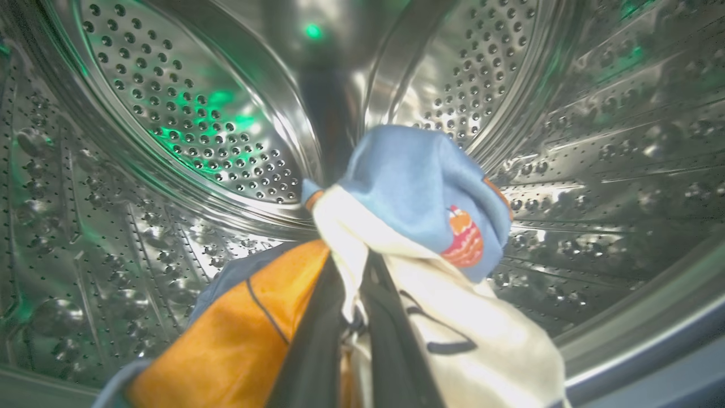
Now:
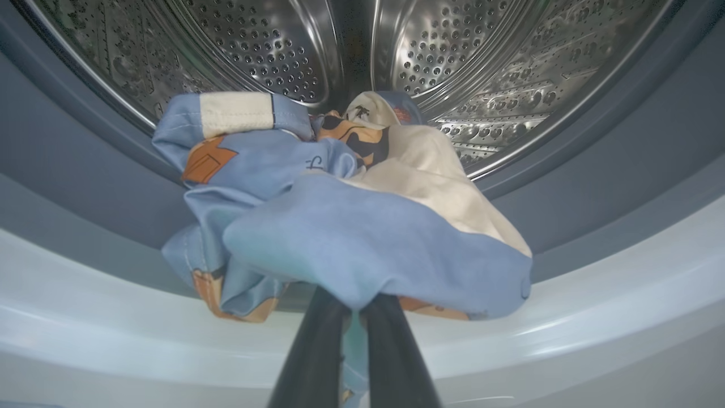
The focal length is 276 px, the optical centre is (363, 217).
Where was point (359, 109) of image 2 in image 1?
hidden
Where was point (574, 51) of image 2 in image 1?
[607, 148]
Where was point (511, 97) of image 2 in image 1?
[529, 196]
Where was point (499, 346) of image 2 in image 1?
out of view
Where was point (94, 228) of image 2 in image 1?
out of view
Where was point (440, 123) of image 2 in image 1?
hidden
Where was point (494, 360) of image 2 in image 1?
out of view
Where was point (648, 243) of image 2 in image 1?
out of view
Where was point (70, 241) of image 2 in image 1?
out of view
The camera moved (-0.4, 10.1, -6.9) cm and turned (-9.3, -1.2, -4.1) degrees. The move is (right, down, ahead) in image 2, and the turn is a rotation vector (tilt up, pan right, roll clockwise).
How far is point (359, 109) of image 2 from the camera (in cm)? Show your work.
Match in image 1: hidden, so can't triangulate
Estimated depth ≈ 26.3 cm
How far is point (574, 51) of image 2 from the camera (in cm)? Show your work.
Match in image 1: (607, 148)
Lens distortion: too large to triangulate
Estimated depth ≈ 29.2 cm
